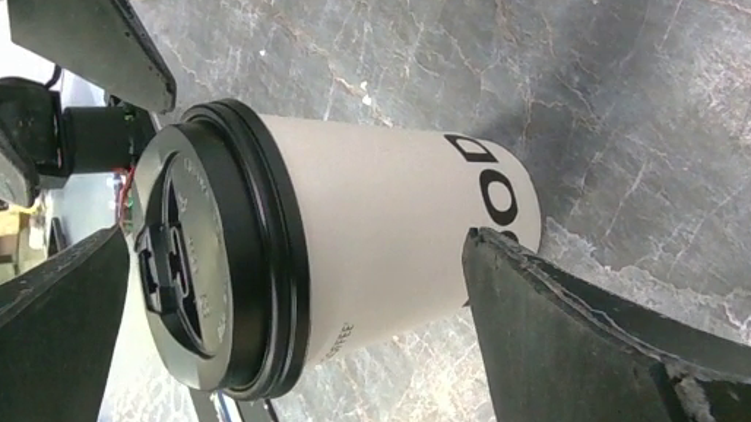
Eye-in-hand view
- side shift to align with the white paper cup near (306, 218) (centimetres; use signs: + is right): +0.3
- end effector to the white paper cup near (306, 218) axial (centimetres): 1.2
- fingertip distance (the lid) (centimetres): 2.4
